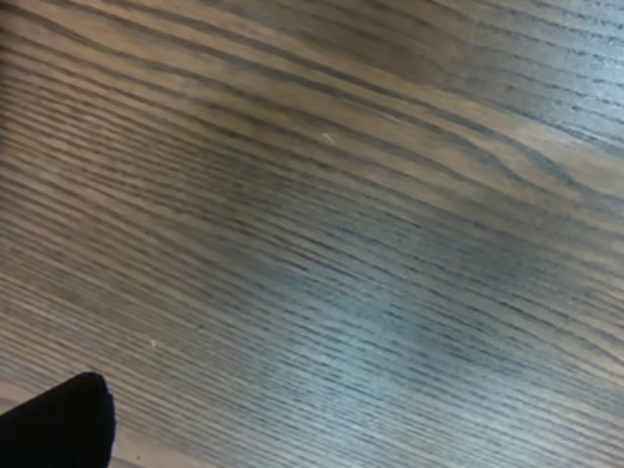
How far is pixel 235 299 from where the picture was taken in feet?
0.641

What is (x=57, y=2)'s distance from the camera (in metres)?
0.180

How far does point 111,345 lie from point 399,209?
0.392 feet

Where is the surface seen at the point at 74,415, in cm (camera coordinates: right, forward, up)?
(-3.6, 9.4, -2.8)

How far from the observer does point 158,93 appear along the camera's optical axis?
18.0 cm

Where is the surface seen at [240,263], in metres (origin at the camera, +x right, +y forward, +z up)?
(-0.023, 0.190, -0.010)

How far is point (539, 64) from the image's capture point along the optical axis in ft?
0.470

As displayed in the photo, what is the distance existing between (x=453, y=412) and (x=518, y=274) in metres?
0.055

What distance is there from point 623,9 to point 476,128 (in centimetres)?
5.0

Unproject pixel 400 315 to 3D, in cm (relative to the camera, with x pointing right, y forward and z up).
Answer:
(2.9, 17.9, -2.6)

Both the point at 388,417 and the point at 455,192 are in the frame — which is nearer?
the point at 455,192

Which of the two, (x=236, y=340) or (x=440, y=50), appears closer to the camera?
(x=440, y=50)

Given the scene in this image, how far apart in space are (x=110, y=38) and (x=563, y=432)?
192mm

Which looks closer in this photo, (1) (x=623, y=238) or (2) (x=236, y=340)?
(1) (x=623, y=238)

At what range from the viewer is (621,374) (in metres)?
0.164

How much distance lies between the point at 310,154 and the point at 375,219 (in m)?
0.028

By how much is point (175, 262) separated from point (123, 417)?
0.071 m

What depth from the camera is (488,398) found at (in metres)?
0.180

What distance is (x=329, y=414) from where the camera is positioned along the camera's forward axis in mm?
199

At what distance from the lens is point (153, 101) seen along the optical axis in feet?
0.593

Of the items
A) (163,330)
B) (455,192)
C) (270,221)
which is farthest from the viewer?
(163,330)

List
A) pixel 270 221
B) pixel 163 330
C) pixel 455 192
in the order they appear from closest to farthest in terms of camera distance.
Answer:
pixel 455 192 < pixel 270 221 < pixel 163 330

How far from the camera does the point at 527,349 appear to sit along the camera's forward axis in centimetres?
17.0
